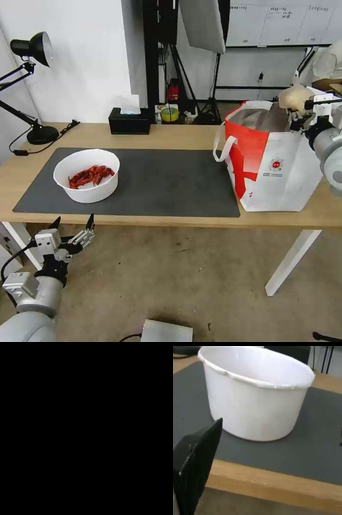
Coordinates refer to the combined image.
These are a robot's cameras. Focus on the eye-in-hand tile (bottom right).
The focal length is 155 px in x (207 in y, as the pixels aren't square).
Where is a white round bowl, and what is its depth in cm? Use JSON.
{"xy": [255, 390], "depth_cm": 23.1}
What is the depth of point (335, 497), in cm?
23.4
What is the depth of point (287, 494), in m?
0.228
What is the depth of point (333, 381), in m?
0.731
